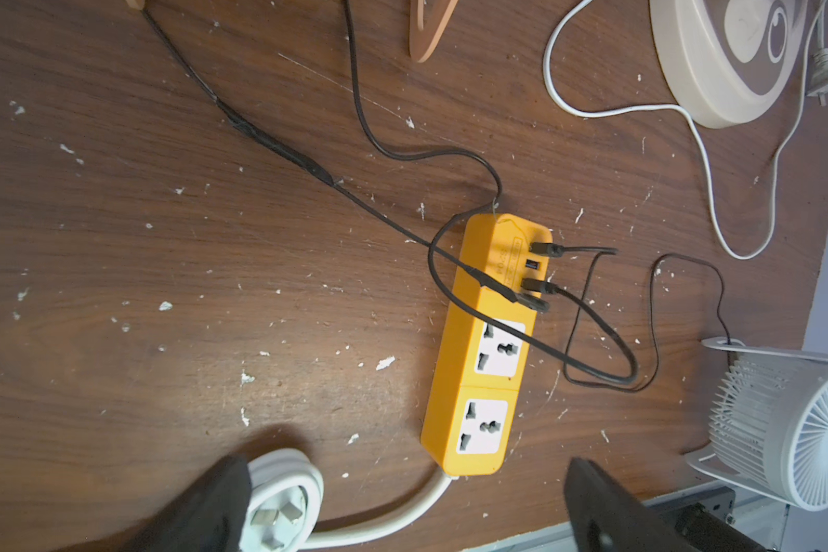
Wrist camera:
1. What is the depth gap between the gripper fingertips and the white fan located at (793, 412), along the approach direction only? Answer in cm. No need to be exact.
15
2. From the wrist camera view, how far is the orange-yellow power strip located at (482, 355) from the fingertips? Answer in cm. No need to be exact.
14
3. How much do the fingers need to go left or right to get in line with the white fan located at (793, 412)? Answer in cm. No need to be exact. Positive means right.
33
